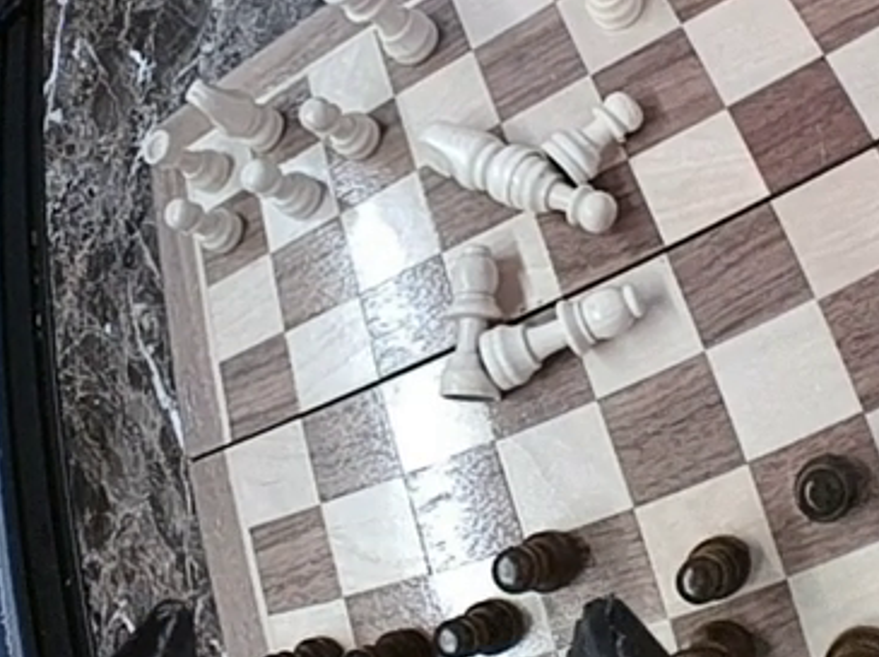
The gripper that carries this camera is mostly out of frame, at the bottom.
For alignment with the board at (870,222), is a rightward move of the end effector required?
1. No
2. Yes
2
Give the along-axis distance from the fingertip plane to the board at (870,222).
1. 0.179m
2. 0.098m
2
